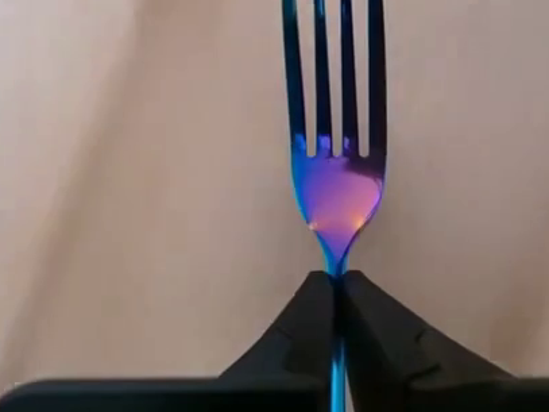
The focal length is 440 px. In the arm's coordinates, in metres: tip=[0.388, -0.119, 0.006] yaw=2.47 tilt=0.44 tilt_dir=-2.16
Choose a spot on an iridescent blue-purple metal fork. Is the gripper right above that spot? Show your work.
Iridescent blue-purple metal fork: at (335, 174)
Spot straight below the gripper: (337, 292)
Error right in the picture ≈ -0.001 m
Error up in the picture ≈ 0.029 m
Picture right, in the arm's axes = (cos(yaw), sin(yaw)) = (cos(2.47), sin(2.47)) = (-0.783, 0.622)
Picture up, in the arm's axes = (-sin(yaw), cos(yaw)) = (-0.622, -0.783)
Move = error right × picture right + error up × picture up = -0.001 × (-0.783, 0.622) + 0.029 × (-0.622, -0.783) = (-0.017, -0.023) m
Target = tip + move = (0.388, -0.119) + (-0.017, -0.023) = (0.371, -0.142) m
Length of the move = √((-0.017)² + (-0.023)²) = 0.029 m
Lined up (within 0.02 m)? 0.029 ≥ 0.02, so no
